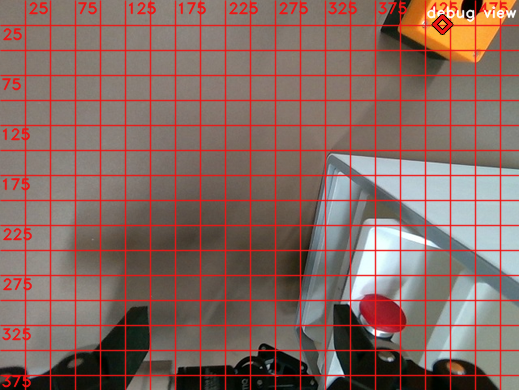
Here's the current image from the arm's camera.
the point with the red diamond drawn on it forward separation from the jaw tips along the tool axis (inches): 5.1
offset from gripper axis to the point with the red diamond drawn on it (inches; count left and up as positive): (-6.7, +7.7)
